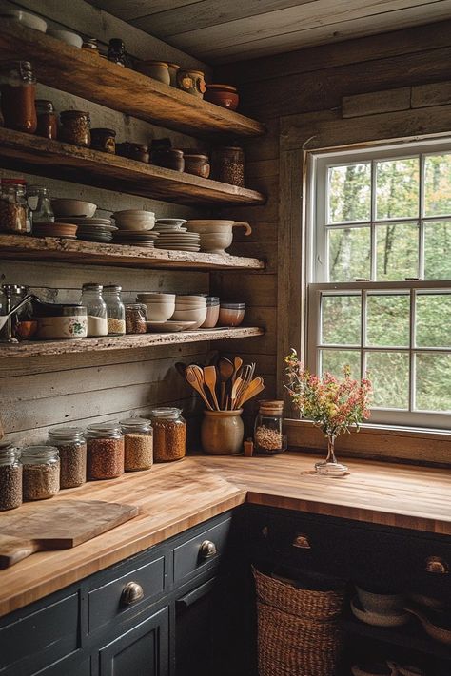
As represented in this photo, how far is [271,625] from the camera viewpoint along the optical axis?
2.67 m

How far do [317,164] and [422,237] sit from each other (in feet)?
2.09

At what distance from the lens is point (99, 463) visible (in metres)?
2.81

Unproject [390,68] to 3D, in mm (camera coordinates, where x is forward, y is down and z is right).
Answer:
(3201, -1193, 732)

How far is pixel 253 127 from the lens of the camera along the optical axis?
342 centimetres

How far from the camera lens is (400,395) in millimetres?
3301

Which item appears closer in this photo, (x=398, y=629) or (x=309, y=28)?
(x=398, y=629)

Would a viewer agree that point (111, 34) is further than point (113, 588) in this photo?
Yes

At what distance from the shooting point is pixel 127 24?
3096 mm

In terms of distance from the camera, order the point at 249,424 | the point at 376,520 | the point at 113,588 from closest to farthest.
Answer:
the point at 113,588 < the point at 376,520 < the point at 249,424

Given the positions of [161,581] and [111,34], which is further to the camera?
[111,34]

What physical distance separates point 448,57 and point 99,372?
6.53ft

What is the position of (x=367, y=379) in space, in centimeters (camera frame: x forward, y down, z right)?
(306, 18, 60)

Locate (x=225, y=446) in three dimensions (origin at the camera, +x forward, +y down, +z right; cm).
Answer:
(337, 51, 0)

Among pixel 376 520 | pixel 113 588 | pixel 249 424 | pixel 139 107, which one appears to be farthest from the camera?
pixel 249 424

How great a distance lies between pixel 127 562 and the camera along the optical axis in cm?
216

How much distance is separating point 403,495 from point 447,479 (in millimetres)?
348

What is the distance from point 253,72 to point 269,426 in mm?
1738

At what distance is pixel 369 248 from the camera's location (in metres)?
3.38

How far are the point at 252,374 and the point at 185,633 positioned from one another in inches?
52.9

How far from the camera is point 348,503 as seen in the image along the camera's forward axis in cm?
257

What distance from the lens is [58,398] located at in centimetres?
284

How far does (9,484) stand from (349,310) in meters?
1.79
